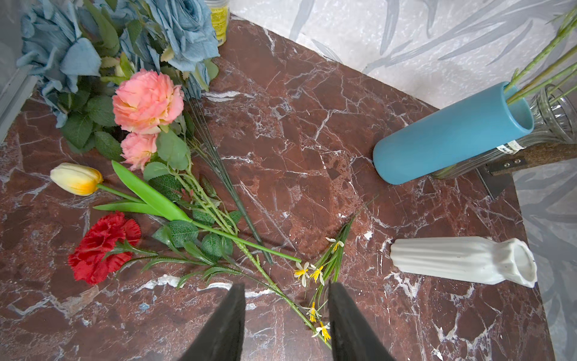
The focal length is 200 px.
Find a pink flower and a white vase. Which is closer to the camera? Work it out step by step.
Pink flower: pixel (147, 100), depth ≈ 20.6 cm
White vase: pixel (463, 258), depth ≈ 28.4 cm
Comparison: 20.6 < 28.4
Closer to the camera: pink flower
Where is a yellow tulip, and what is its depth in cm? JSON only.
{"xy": [77, 178], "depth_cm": 23.8}
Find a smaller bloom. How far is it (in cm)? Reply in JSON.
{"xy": [301, 272], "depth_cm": 31.4}
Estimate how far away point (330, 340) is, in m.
0.317
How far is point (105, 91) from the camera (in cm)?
27.5
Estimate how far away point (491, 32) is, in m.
0.420
